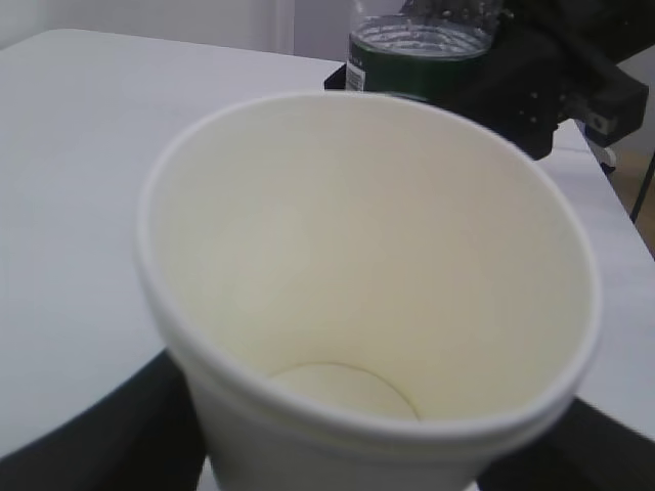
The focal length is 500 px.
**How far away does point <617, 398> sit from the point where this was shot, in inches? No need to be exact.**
9 in

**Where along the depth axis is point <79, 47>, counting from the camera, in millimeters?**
541 mm

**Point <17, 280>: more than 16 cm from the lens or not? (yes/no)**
yes

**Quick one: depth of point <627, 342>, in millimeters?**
246 mm

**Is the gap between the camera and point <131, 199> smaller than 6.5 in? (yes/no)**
no

